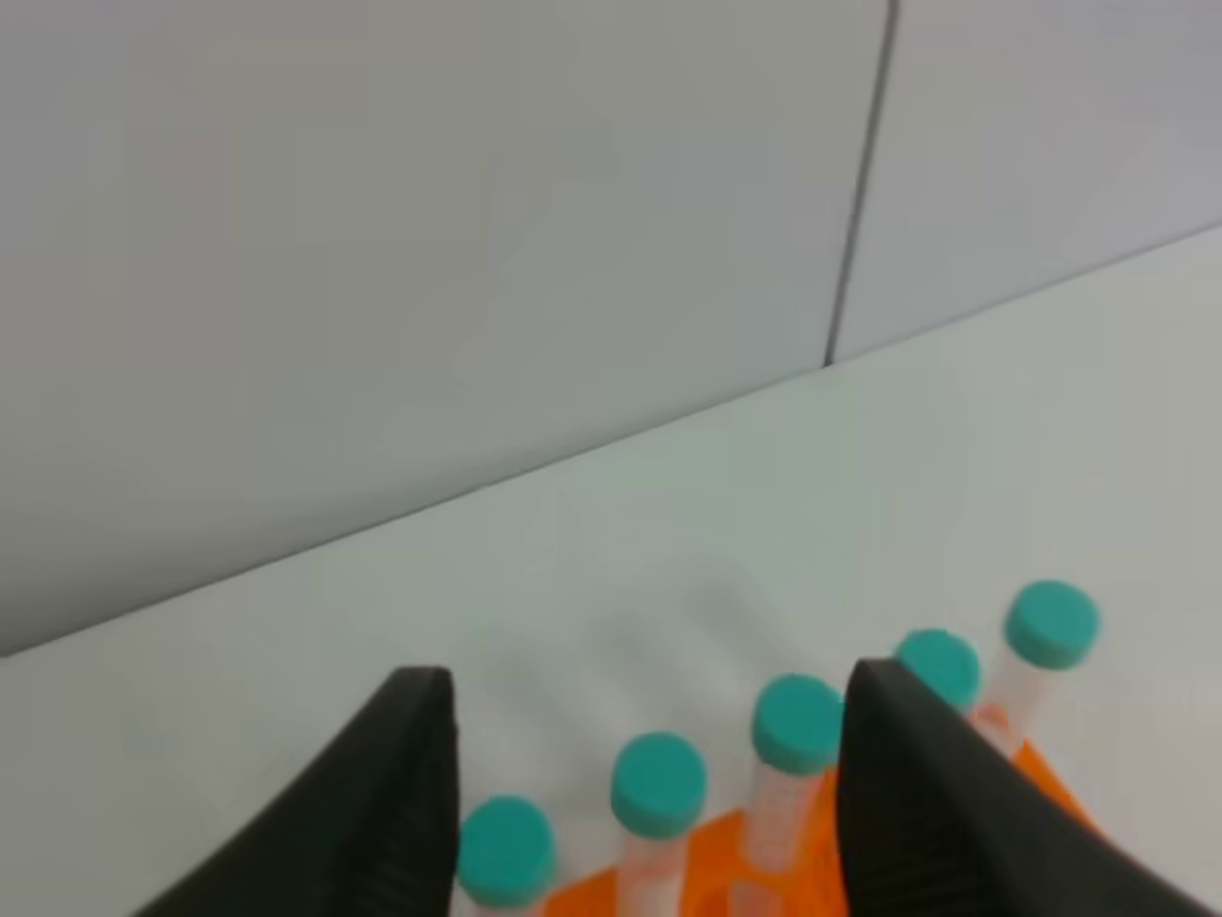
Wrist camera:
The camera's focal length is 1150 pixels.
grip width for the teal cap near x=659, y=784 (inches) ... 0.8
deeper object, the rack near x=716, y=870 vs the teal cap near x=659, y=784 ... rack
